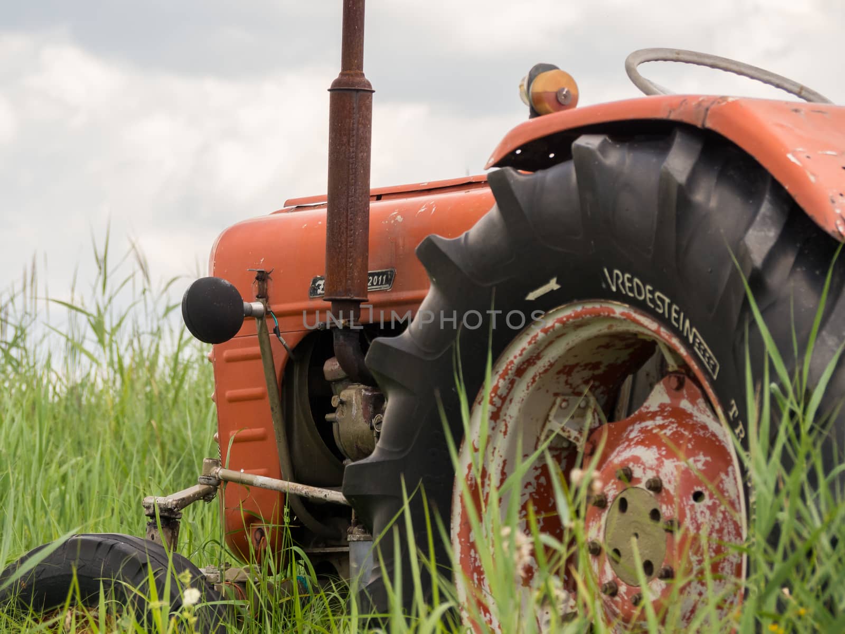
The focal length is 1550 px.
How far is the metal steering rod at (x=716, y=65) to the point at (x=466, y=369)?
3.1 feet
Tell me the distance from the camera to the metal steering rod.
10.0 feet
What's the front-to-back distance from the point at (x=678, y=521) to the point at (x=287, y=324), relative to the camera?
3.1 feet
does the point at (x=466, y=369) exceed 4 feet in distance from the camera
Return a boolean.
true
How far off is the point at (x=434, y=257) from whoever took this picture?
8.2 feet
how far between the point at (x=434, y=257) and the point at (x=287, y=324)
2.3 feet
